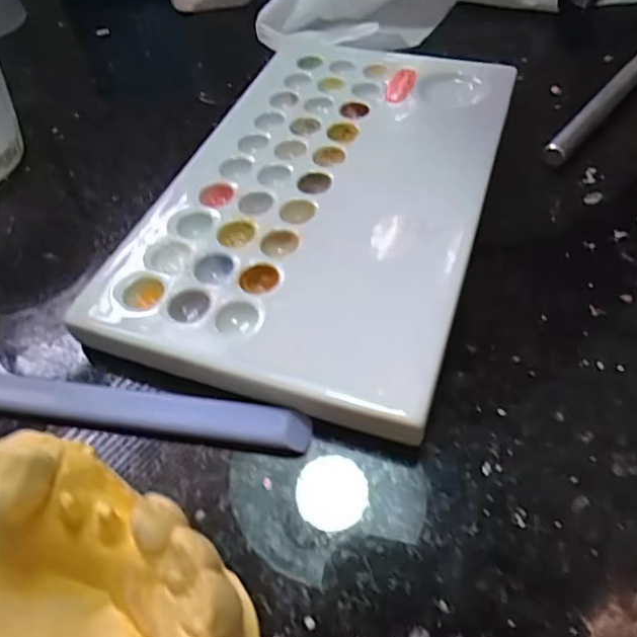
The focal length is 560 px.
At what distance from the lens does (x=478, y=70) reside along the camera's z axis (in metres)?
0.204

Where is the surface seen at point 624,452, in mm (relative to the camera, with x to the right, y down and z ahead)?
(68, 30, 125)

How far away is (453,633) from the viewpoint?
0.106 m

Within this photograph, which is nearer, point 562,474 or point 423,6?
point 562,474

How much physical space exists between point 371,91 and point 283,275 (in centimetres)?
9.3

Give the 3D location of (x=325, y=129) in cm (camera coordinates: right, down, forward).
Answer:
(0.2, -6.4, 18.8)

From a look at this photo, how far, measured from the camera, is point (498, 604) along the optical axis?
0.356ft

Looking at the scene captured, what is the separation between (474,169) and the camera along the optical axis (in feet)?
0.564

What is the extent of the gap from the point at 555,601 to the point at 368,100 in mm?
162

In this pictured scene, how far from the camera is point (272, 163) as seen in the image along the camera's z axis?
0.591 feet

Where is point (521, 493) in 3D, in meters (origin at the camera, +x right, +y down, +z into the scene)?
(0.043, 0.037, 0.121)

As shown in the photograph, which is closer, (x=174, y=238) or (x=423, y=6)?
(x=174, y=238)

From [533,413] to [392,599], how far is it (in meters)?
0.052

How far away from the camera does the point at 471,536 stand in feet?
0.382

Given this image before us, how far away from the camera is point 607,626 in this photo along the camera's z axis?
10.5 centimetres

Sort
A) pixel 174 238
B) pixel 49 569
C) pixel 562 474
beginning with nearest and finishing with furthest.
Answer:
pixel 49 569, pixel 562 474, pixel 174 238

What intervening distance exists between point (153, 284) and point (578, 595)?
0.120 m

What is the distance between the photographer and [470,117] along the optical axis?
0.613ft

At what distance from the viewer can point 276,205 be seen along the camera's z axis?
0.166 meters

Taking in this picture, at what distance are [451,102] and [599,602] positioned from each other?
15.5 centimetres

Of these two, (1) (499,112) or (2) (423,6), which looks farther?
(2) (423,6)

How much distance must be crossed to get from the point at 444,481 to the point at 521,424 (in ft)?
0.077

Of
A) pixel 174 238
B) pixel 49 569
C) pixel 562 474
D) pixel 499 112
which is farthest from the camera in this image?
pixel 499 112
